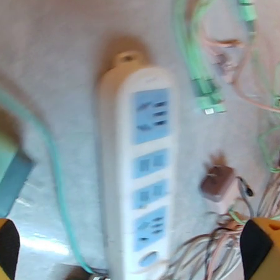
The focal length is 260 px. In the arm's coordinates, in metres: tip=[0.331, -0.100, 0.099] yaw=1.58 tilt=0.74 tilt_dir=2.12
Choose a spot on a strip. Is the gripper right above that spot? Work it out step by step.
Strip: at (143, 166)
Going straight down, the gripper lands at: (45, 165)
Error right in the image ~ 0.057 m
Error up in the image ~ -0.004 m
Image right, in the arm's axes = (cos(yaw), sin(yaw)) = (cos(1.58), sin(1.58)) = (-0.009, 1.000)
Image up, in the arm's axes = (-sin(yaw), cos(yaw)) = (-1.000, -0.009)
Move = error right * image right + error up * image up = 0.057 * (-0.009, 1.000) + (-0.004) * (-1.000, -0.009) = (0.003, 0.057) m
New position = tip + move = (0.331, -0.100) + (0.003, 0.057) = (0.334, -0.043) m
Length of the move = sqrt(0.003**2 + 0.057**2) = 0.057 m
Lined up (within 0.02 m)? 0.057 >= 0.02, so no
